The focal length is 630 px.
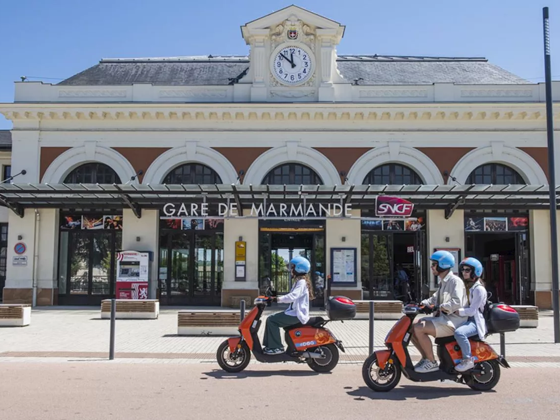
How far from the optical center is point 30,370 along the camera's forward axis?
9.71 metres

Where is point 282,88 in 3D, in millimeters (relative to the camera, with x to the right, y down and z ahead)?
(108, -4429, 22987)

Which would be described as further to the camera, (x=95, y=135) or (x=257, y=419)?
(x=95, y=135)

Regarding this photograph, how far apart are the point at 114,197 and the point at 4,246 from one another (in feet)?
28.6

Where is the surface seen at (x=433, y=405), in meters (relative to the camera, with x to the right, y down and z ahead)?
(1.76, 2.25, 7.21)

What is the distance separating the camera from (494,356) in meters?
7.93

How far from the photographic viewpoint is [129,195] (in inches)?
828

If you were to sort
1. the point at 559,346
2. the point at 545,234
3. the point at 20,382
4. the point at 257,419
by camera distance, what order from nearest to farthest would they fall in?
the point at 257,419, the point at 20,382, the point at 559,346, the point at 545,234

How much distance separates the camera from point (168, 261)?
22870mm

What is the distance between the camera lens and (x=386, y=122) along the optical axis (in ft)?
73.9

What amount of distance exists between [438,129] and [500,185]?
4.03m

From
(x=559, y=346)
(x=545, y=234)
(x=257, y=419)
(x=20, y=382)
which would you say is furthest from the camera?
(x=545, y=234)

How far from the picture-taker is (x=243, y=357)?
9287mm

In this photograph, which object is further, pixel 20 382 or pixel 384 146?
pixel 384 146

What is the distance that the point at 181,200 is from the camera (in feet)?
70.9

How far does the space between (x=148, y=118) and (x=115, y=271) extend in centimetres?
565

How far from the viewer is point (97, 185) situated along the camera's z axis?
19.3 metres

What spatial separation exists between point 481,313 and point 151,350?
632 cm

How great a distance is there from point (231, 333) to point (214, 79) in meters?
14.1

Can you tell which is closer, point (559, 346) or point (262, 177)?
point (559, 346)

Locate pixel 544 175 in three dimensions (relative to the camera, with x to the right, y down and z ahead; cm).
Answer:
(933, -122, 2209)

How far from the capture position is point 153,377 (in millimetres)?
9008

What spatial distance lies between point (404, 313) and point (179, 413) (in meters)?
3.12
